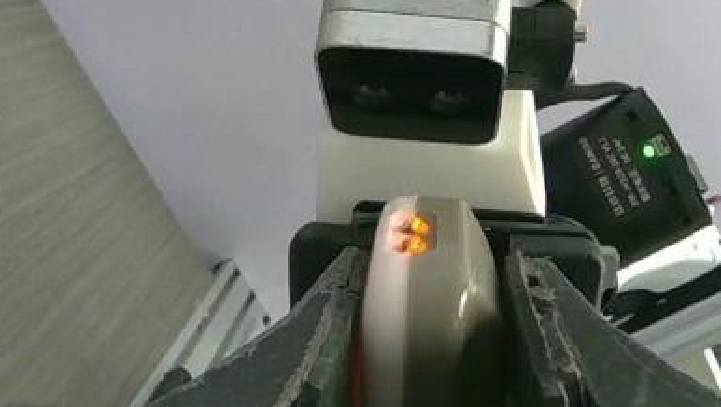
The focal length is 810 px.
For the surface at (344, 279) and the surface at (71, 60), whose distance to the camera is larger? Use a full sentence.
Comparing how far the surface at (344, 279) and the surface at (71, 60) are from the camera, the farther is the surface at (71, 60).

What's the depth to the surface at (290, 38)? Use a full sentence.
The z-distance from the camera to the surface at (290, 38) is 780 millimetres.

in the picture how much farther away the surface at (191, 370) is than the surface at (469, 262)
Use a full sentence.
Relative to the surface at (469, 262), the surface at (191, 370) is further back by 574 millimetres.

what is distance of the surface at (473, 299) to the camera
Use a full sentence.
From the lens, the surface at (473, 299) is about 112 millimetres away.

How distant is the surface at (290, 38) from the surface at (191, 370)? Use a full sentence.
Going straight from the surface at (191, 370) to the surface at (290, 38) covers 316 millimetres.

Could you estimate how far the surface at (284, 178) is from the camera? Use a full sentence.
In this image, the depth of the surface at (284, 178) is roughly 823 millimetres.

